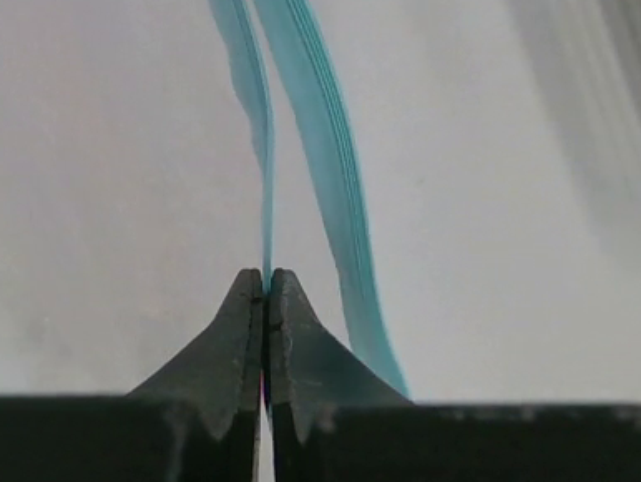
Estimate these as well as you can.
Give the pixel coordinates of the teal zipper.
<256, 135>
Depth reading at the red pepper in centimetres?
not in view
